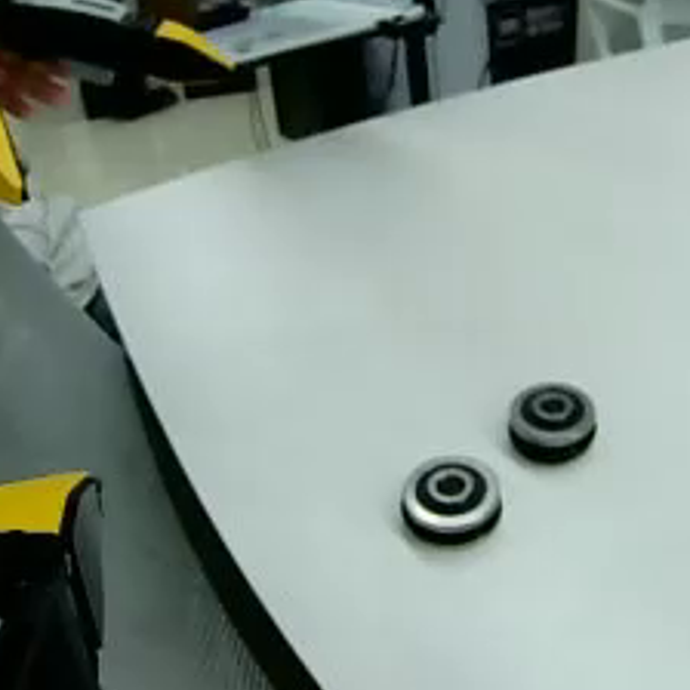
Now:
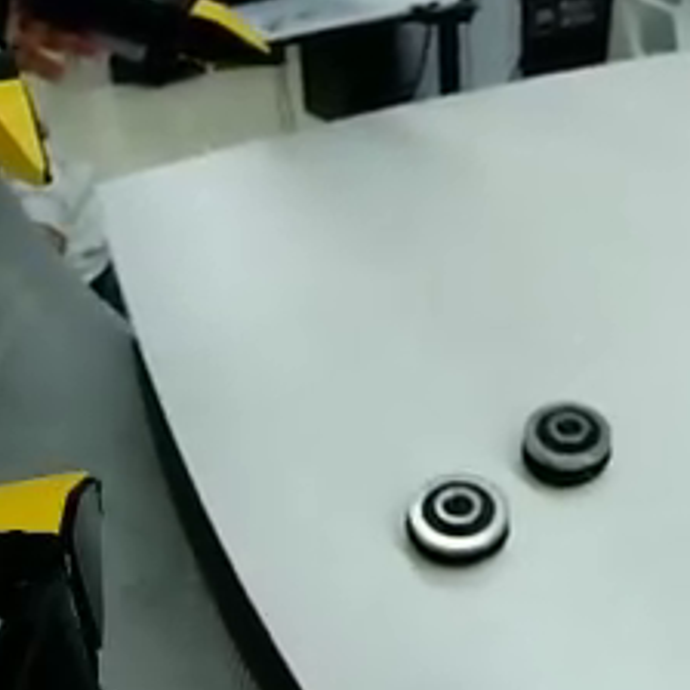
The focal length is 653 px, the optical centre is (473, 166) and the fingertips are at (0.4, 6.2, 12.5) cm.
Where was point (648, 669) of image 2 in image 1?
[646, 636]
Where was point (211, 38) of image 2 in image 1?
[179, 60]
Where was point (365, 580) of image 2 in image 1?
[362, 562]
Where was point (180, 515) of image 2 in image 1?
[182, 522]
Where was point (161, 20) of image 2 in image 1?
[128, 43]
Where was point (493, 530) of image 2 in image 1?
[486, 507]
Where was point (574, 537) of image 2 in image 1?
[566, 512]
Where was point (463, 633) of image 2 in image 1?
[459, 609]
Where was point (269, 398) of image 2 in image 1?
[260, 401]
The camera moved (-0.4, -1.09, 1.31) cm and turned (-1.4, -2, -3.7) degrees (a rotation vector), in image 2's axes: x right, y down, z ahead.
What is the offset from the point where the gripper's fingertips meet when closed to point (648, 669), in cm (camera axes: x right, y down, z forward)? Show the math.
Same point in image 1: (646, 636)
Lens distortion: too large to triangulate
Depth by eye ≈ 18.5 cm
Right of the camera ≈ 6.6 cm
Down from the camera ≈ 19.0 cm
Offset = (right, down, depth) − fingertips = (6.6, 19.0, 18.5) − (0.4, 6.2, 12.5) = (6.2, 12.8, 6.0) cm
Would the fingertips close on that exact spot? no
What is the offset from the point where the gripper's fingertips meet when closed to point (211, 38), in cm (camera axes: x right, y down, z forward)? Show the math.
Same point in image 1: (179, 60)
Lens distortion: too large to triangulate
Depth by eye ≈ 29.5 cm
Right of the camera ≈ -12.8 cm
Down from the camera ≈ -6.2 cm
Offset = (right, down, depth) − fingertips = (-12.8, -6.2, 29.5) − (0.4, 6.2, 12.5) = (-13.2, -12.4, 17.0) cm
Would the fingertips close on that exact spot? no
